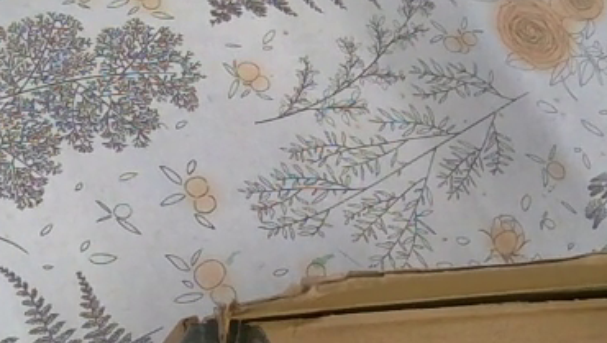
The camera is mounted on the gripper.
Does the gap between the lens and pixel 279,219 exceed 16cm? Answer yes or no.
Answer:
yes
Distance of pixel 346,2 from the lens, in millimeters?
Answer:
around 347mm
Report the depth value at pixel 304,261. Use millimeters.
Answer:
around 282mm
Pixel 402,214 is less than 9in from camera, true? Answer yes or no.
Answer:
no
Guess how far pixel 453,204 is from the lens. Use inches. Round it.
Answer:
around 12in
